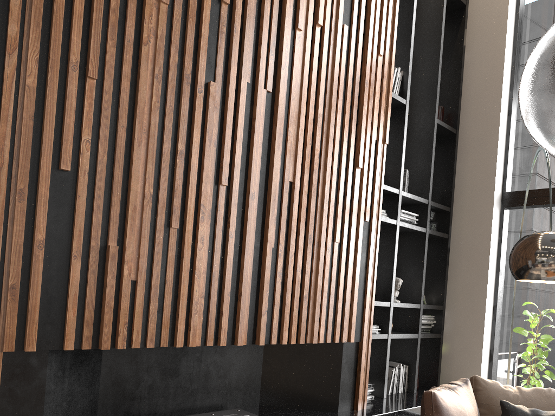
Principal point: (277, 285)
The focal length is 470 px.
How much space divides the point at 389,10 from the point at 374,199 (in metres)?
1.53

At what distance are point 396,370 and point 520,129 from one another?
2736mm

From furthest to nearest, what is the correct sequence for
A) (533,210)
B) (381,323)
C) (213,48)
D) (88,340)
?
(533,210), (381,323), (213,48), (88,340)

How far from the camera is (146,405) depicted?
304 centimetres

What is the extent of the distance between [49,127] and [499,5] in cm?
466

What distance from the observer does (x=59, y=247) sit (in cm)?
221

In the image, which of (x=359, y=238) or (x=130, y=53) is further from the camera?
(x=359, y=238)

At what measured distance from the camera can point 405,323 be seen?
4741 millimetres

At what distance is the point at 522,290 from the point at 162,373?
3565 mm

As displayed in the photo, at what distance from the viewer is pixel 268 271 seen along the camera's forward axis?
9.94ft

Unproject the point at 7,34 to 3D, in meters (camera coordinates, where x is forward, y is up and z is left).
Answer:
(2.01, 1.06, 1.14)

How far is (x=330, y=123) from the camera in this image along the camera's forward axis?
338cm

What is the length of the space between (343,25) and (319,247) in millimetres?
1642

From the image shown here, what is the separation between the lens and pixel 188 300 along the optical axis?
2692 mm

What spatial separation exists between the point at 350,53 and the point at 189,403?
2.78 m

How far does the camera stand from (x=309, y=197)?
3304mm

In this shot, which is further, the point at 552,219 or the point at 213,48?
the point at 552,219

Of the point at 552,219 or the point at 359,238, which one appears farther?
the point at 552,219

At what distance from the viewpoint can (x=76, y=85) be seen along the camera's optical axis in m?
2.20

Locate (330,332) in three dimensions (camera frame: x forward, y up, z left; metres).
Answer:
(3.52, -0.35, -0.40)

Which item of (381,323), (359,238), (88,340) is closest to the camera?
(88,340)

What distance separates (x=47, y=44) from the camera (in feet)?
6.99

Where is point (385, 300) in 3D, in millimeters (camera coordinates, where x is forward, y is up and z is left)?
(4337, -139, -983)
